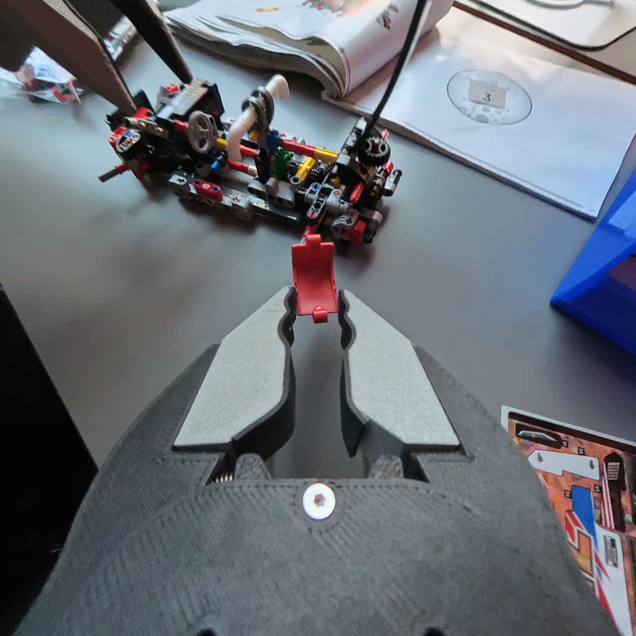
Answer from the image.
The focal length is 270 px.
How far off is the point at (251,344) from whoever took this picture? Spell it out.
nine centimetres
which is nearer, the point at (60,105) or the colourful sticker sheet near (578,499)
the colourful sticker sheet near (578,499)
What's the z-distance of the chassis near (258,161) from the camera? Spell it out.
twenty centimetres
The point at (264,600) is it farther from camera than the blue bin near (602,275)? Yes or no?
no
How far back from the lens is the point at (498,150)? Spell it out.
twenty-four centimetres
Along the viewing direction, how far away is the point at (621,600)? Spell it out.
thirteen centimetres
